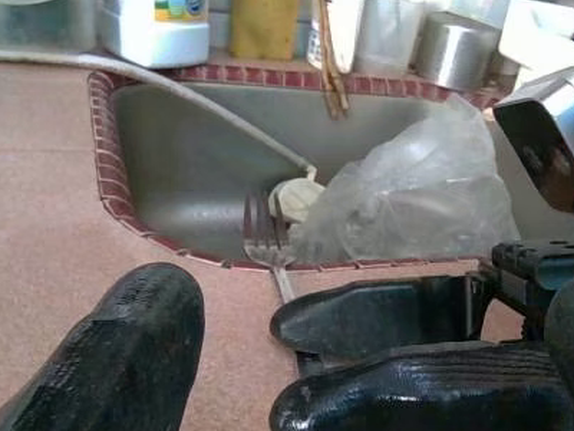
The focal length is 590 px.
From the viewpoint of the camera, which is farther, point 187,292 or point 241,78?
point 241,78

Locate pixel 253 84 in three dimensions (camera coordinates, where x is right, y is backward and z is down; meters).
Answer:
(-0.030, -0.544, -0.120)

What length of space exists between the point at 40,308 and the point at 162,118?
0.32 m

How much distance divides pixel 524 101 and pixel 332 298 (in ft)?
0.30

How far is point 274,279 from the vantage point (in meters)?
0.25

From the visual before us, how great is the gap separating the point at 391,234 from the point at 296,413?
0.38 meters

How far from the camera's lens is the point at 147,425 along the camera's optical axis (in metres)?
0.07

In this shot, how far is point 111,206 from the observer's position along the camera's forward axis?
287 mm

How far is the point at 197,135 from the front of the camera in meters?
0.54

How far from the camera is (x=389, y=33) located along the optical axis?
592 millimetres

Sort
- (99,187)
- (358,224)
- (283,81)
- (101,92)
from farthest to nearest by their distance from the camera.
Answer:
(283,81) > (358,224) > (101,92) > (99,187)

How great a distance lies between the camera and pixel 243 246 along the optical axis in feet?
1.86

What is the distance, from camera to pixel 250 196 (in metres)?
0.59

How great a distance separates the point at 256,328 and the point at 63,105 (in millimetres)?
252

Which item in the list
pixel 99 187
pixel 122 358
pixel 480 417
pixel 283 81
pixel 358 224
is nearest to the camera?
pixel 122 358

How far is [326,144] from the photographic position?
59.7cm

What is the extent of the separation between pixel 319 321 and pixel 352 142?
1.396 feet

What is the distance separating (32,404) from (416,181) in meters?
0.49

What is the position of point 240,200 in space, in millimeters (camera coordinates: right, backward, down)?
(-46, -586, -15)

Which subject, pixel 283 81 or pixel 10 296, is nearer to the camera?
pixel 10 296

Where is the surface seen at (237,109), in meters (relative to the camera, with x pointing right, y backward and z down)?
(-0.045, -0.547, -0.097)

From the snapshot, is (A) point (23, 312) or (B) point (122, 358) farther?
(A) point (23, 312)

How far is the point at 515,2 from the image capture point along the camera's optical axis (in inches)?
23.45
